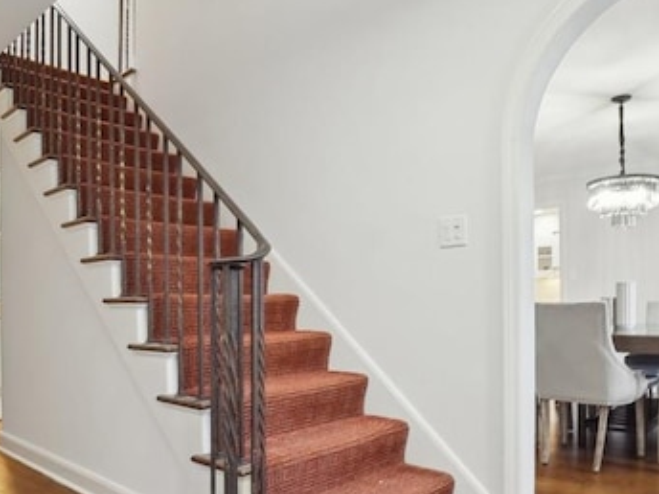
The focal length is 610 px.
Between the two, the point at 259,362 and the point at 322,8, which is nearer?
the point at 259,362

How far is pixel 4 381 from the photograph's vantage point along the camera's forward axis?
12.1ft

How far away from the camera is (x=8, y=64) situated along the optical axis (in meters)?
3.92

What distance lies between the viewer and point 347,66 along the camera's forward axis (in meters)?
2.98

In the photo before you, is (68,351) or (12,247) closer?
(68,351)

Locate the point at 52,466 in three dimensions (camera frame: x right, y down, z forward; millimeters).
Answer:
(-1443, 1149, 3093)

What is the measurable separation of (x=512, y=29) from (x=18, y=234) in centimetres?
290

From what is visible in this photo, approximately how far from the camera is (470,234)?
2.39 metres

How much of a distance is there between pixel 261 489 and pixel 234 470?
0.12 meters

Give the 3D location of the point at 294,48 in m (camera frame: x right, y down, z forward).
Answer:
(-0.18, -1.03, 3.30)

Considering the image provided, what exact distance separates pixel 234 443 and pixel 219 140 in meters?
2.32

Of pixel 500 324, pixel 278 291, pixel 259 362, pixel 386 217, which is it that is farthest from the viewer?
pixel 278 291

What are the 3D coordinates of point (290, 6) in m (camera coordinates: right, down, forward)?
(-0.20, -1.27, 3.37)

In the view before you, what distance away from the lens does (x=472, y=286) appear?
2.37 m

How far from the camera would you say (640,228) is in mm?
6206

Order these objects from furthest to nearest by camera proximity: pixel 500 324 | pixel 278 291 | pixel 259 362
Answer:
pixel 278 291 > pixel 500 324 > pixel 259 362

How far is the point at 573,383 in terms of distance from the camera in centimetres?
322

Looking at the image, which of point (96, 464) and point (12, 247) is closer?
point (96, 464)

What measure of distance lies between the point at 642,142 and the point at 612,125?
31.4 inches

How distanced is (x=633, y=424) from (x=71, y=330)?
11.6 ft

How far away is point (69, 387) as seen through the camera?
3013mm

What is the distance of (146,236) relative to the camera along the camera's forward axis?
10.3 feet

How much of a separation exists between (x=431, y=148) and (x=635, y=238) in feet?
15.1
